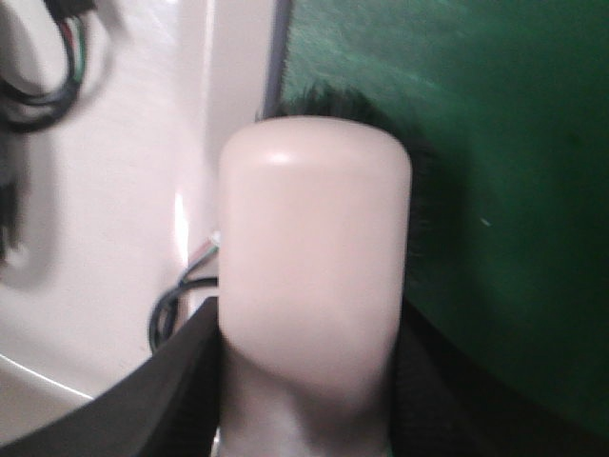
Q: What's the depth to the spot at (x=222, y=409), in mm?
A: Approximately 105 millimetres.
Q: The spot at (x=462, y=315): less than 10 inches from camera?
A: Yep.
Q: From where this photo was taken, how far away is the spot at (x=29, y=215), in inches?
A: Approximately 7.3 inches.
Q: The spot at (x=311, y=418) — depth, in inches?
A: Approximately 3.7 inches.
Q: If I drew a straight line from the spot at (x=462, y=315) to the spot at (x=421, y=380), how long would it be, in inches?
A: Approximately 2.7 inches.
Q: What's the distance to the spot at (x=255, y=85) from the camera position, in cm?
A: Approximately 14.9 centimetres.
